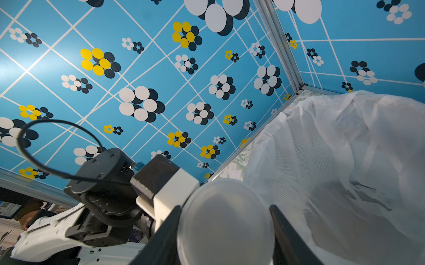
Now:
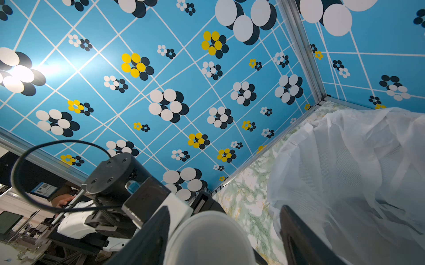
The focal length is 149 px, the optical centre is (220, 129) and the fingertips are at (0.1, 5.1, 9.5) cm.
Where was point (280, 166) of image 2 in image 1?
[255, 159]
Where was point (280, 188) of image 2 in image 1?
[257, 181]
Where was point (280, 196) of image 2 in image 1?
[256, 189]
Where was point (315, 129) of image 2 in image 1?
[288, 118]
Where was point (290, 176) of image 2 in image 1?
[266, 168]
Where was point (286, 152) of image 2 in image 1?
[261, 144]
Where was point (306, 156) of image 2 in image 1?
[282, 146]
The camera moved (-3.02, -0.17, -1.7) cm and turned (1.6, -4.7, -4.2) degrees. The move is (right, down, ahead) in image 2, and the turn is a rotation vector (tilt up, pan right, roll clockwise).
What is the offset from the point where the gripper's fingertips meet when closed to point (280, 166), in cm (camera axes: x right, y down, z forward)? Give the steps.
Same point in image 1: (255, 159)
Lens distortion: small
Without the rotation = (255, 159) rotated by (-1.6, 4.7, 4.2) degrees = (266, 167)
Shift in x = 266 − 280 = -14 px
Pixels from centre = 266 − 220 = 46 px
Depth = (focal length × move right − pixels from centre × move ahead) / shift = (149 × (-3.02) − 46 × (-1.7)) / (-14) = (-449.98 − (-78.2)) / (-14) = -371.78 / (-14) = 26.6 cm
Right of the camera ≈ 10.7 cm
Down from the camera ≈ 6.2 cm
From the fingertips = (right, down, depth) − fingertips = (10.7, 6.2, 26.6) − (0.1, 5.1, 9.5) = (10.6, 1.1, 17.1) cm
Between the fingers? no
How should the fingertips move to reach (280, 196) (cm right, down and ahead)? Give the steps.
Same point in image 1: (256, 189)
Lens distortion: small
Without the rotation = (256, 189) rotated by (-1.6, 4.7, 4.2) degrees = (265, 198)
Shift in x = 265 − 280 = -15 px
Pixels from centre = 265 − 220 = 45 px
Depth = (focal length × move right − pixels from centre × move ahead) / shift = (149 × (-3.02) − 45 × (-1.7)) / (-15) = (-449.98 − (-76.5)) / (-15) = -373.48 / (-15) = 24.9 cm
Right of the camera ≈ 9.9 cm
Down from the camera ≈ 10.4 cm
From the fingertips = (right, down, depth) − fingertips = (9.9, 10.4, 24.9) − (0.1, 5.1, 9.5) = (9.8, 5.3, 15.4) cm
Between the fingers? no
